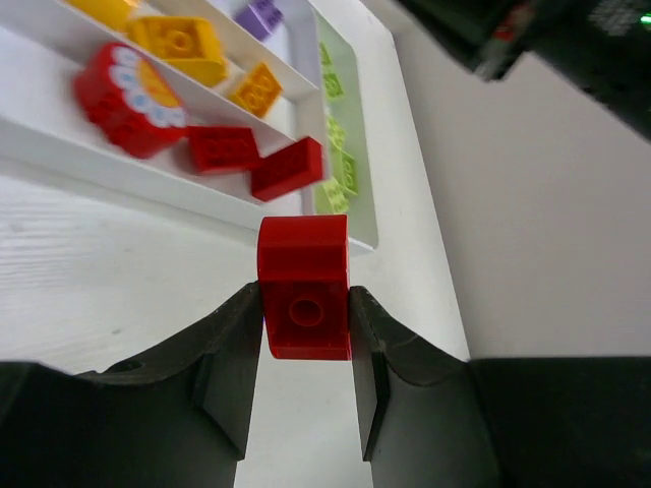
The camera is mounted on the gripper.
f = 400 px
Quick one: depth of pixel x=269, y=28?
The camera is 380 mm from pixel x=269, y=28.
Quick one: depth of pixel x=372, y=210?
The camera is 436 mm from pixel x=372, y=210.
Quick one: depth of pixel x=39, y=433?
The camera is 37 mm from pixel x=39, y=433.
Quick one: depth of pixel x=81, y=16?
The camera is 214 mm from pixel x=81, y=16.
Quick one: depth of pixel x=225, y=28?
The camera is 323 mm from pixel x=225, y=28.
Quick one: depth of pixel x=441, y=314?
The camera is 665 mm from pixel x=441, y=314.
